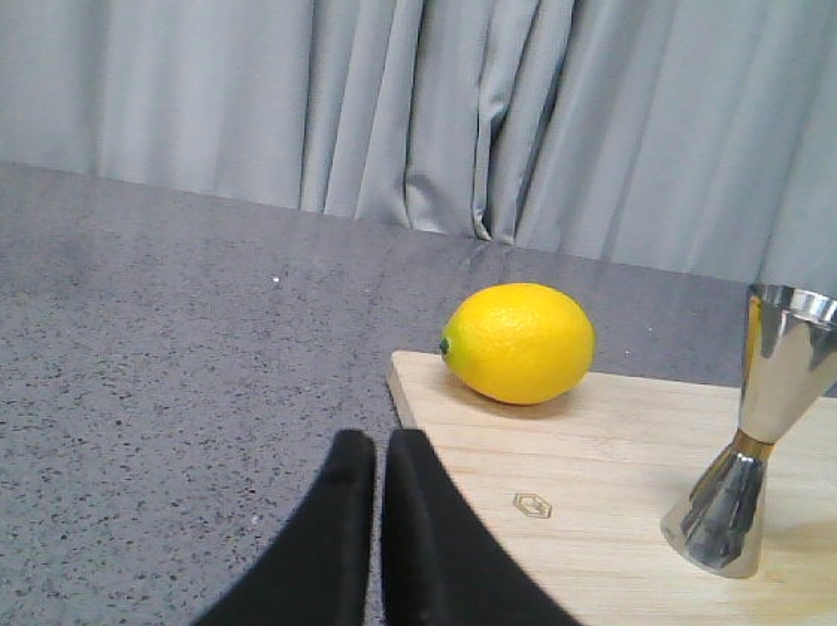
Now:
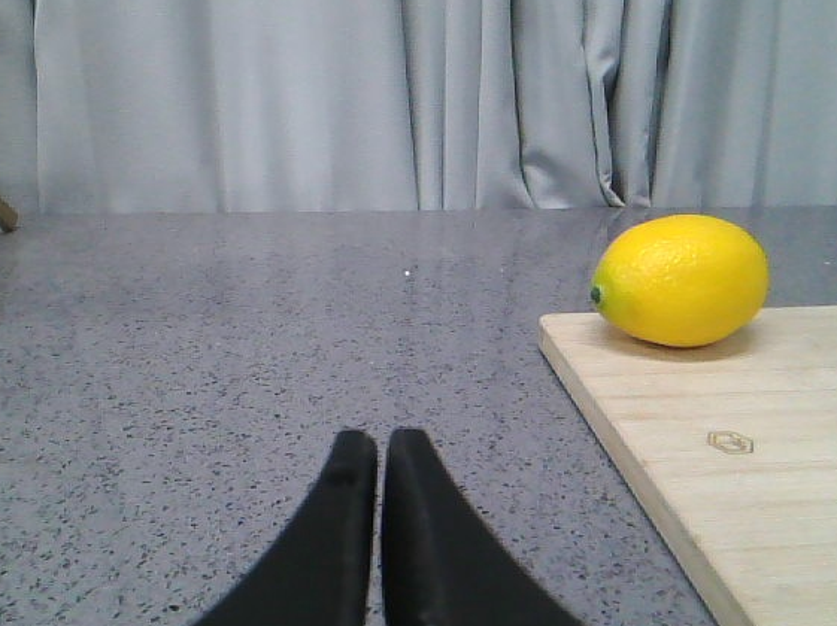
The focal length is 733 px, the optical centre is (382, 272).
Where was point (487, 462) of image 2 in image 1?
hidden
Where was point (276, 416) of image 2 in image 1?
[118, 423]
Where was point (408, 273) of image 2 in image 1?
[276, 279]
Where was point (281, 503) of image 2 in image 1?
[108, 519]
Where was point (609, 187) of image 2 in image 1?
[480, 220]
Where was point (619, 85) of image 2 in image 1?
[504, 129]
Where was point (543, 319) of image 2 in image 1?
[395, 355]
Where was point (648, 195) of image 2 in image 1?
[512, 234]
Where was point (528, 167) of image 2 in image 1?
[410, 187]
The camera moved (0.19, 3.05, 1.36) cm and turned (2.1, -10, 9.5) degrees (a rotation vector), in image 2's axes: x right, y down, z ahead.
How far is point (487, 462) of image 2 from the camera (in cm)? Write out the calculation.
In image 1: hidden, so can't triangulate
Estimated depth ≈ 30.8 cm
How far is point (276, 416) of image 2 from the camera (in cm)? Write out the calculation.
In image 1: (118, 423)
Lens distortion: small
Corrected for the turn = (118, 423) rotated by (-2.1, 10, -9.5) degrees = (282, 474)
Parallax in y = 474 - 416 = 58 px
Pixels from centre = 474 - 272 = 202 px
Depth = (focal length · move down - pixels from centre · move ahead) / parallax = (733 · 3.05 - 202 · 1.36) / 58 = (2235.65 - 274.72) / 58 = 1960.93 / 58 = 33.8 cm
